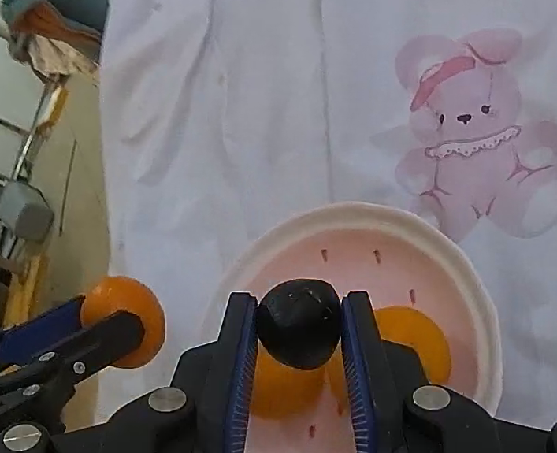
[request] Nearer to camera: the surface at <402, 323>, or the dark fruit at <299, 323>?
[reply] the dark fruit at <299, 323>
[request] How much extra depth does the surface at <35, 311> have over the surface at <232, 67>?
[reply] 93.3 cm
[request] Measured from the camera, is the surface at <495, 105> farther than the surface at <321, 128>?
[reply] no
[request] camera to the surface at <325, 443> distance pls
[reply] 27.2 cm
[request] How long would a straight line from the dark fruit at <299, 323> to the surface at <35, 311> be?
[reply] 146.8 cm
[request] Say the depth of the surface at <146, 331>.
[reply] 21.4 cm
